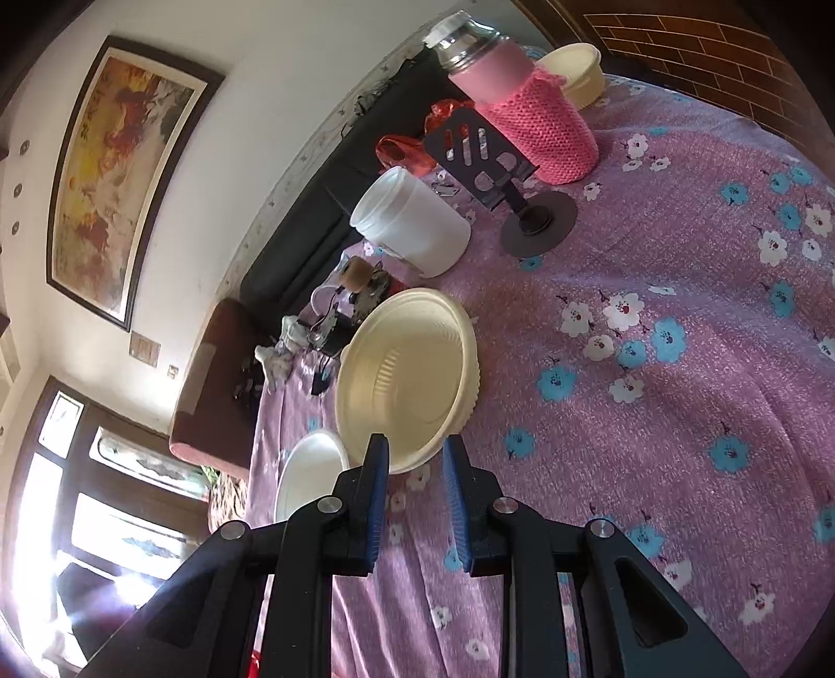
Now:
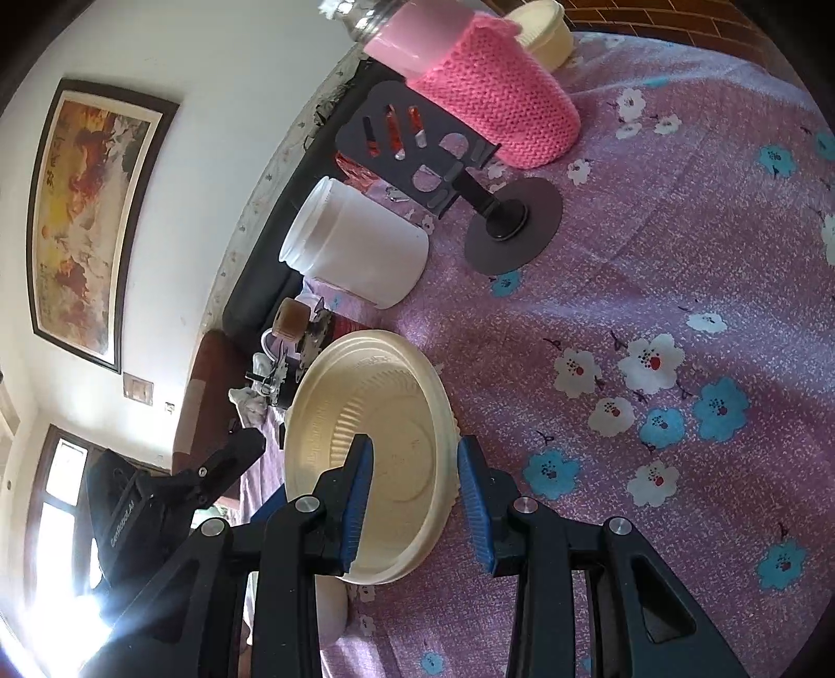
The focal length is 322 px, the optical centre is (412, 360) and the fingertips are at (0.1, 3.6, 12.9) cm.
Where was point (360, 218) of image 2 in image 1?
[424, 203]
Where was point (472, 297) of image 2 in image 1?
[505, 270]
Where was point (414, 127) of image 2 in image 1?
[480, 144]
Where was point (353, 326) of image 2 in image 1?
[404, 286]
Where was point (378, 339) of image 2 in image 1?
[430, 294]
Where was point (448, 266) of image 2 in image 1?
[485, 249]
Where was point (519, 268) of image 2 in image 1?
[541, 254]
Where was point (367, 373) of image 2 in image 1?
[416, 321]
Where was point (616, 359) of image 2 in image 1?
[601, 307]
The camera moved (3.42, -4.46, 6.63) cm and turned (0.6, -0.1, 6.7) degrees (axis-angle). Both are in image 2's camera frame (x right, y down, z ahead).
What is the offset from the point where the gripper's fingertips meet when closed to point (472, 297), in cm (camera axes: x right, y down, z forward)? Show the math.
Match in image 1: (505, 270)
Lens distortion: too large to triangulate
Depth by eye ~ 20.5 cm
Right of the camera ~ 4.0 cm
Down from the camera ~ -4.1 cm
Offset = (right, down, depth) - fingertips = (4.0, -4.1, 20.5) - (0.1, 3.6, 12.9) = (3.9, -7.7, 7.6) cm
Between the fingers? no
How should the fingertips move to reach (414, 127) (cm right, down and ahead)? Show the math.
Match in image 1: (480, 144)
Lens distortion: too large to triangulate
Depth by eye ~ 15.0 cm
Right of the camera ~ 0.1 cm
Down from the camera ~ -13.5 cm
Offset = (right, down, depth) - fingertips = (0.1, -13.5, 15.0) - (0.1, 3.6, 12.9) = (0.0, -17.1, 2.1) cm
Between the fingers? no
